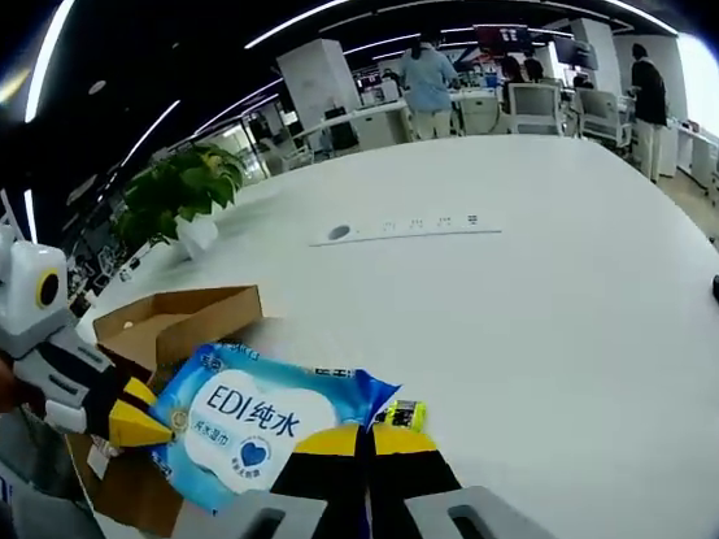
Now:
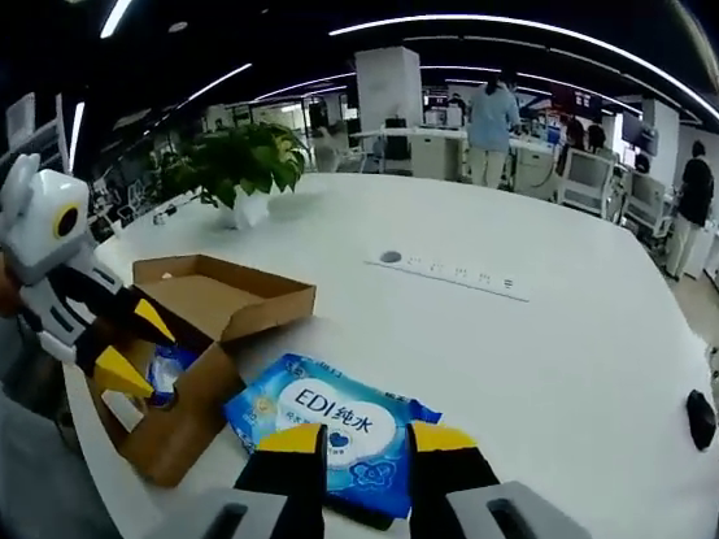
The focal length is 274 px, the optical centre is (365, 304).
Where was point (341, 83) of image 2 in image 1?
[273, 92]
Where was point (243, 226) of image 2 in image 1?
[196, 253]
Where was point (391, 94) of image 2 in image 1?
[323, 87]
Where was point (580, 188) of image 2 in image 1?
[532, 120]
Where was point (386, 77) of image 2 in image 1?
[313, 73]
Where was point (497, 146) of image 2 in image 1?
[440, 104]
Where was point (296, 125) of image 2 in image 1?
[242, 145]
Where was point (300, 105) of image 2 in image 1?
[240, 126]
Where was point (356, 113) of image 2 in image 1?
[295, 116]
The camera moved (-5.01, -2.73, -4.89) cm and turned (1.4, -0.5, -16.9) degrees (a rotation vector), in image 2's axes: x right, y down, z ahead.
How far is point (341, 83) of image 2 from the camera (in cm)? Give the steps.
Same point in image 1: (273, 92)
Lens distortion: too large to triangulate
Estimated depth ≈ 458.0 cm
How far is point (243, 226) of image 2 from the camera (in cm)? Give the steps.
Same point in image 1: (196, 253)
Lens distortion: too large to triangulate
Estimated depth ≈ 68.5 cm
